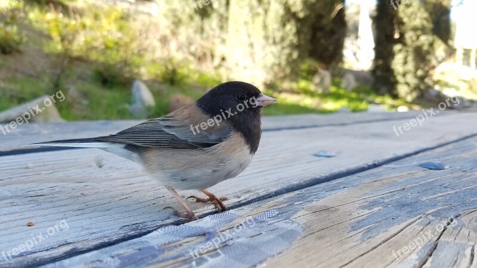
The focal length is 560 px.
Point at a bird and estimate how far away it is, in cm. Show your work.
Pixel: (192, 142)
Edge pixels: (33, 143), (260, 125)
Span in the image = √((260 − 33)² + (143 − 125)²) = 228 px
Actual span ≈ 13.2 cm
Distance from the camera = focal length × actual span ÷ span in the image = 560 × 13.2 ÷ 228 = 32.4 cm
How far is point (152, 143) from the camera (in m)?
0.329
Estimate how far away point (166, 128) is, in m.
0.340
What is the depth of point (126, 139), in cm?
32.7
